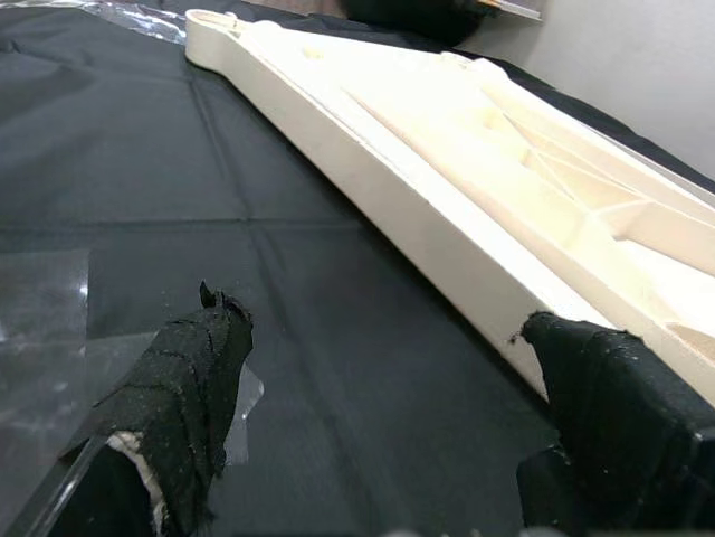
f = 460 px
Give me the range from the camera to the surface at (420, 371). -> 17.9 cm
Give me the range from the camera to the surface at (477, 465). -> 15.3 cm
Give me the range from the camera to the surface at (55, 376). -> 13.5 cm
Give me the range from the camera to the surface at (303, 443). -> 14.1 cm
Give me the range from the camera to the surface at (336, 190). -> 27.0 cm
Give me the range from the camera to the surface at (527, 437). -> 16.8 cm
